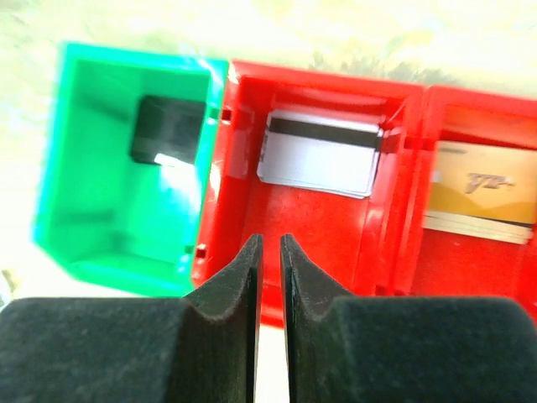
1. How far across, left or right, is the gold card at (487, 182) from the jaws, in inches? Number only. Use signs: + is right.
+6.4
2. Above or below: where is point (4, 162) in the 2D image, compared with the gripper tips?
above
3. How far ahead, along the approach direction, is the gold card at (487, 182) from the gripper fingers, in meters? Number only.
0.086
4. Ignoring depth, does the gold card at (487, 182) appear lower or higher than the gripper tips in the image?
higher
